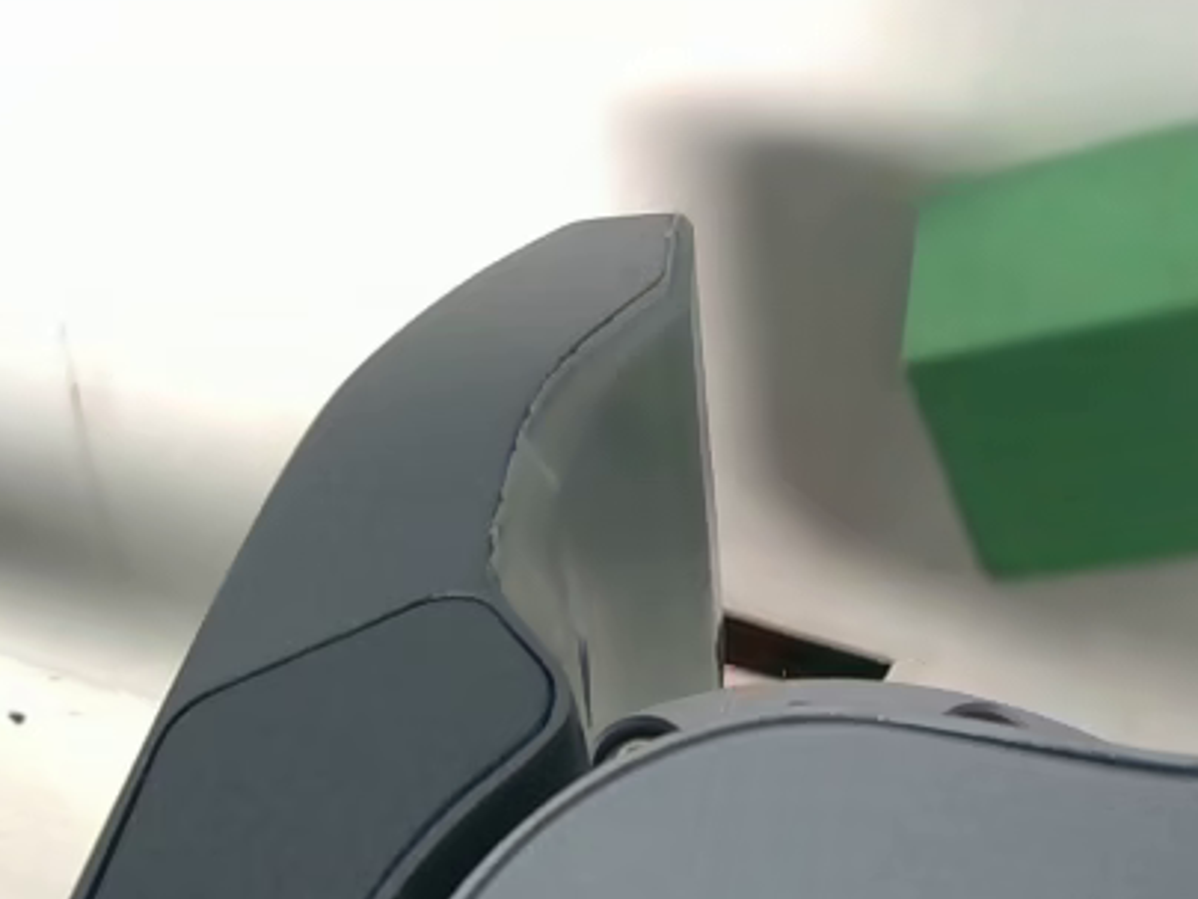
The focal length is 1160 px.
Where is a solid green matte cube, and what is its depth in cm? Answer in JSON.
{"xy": [1086, 324], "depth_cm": 13.0}
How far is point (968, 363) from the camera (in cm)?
13.6
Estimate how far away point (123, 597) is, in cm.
28.3
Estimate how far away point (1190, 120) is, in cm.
15.4
